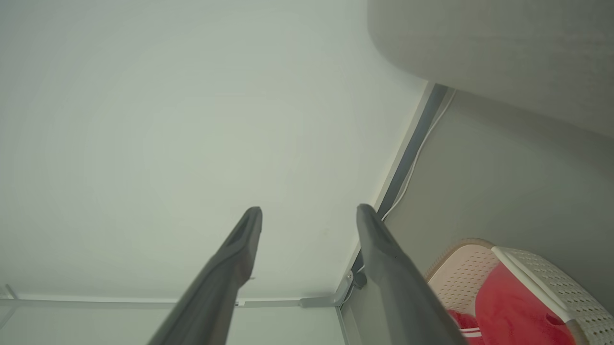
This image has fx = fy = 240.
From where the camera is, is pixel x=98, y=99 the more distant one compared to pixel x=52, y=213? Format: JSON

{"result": false}

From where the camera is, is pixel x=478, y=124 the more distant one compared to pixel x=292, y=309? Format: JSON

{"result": false}

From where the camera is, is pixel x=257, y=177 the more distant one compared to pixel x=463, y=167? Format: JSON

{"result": true}

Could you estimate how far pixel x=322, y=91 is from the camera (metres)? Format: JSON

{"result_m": 0.614}

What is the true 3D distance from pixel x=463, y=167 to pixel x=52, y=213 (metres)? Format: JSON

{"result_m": 1.151}

